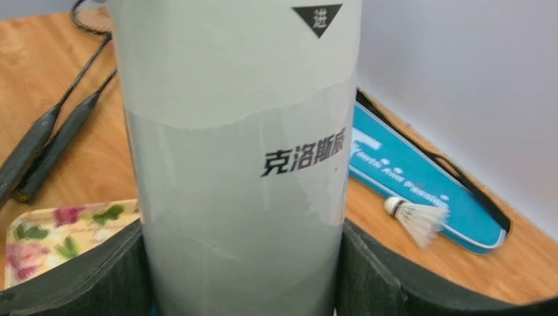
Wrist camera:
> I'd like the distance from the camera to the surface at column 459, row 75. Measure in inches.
27.4
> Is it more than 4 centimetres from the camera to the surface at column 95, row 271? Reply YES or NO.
YES
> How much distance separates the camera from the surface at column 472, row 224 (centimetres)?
59.1
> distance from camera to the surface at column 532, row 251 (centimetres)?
62.0
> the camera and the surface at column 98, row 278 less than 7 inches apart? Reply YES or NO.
YES
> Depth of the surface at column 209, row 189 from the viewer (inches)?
3.3
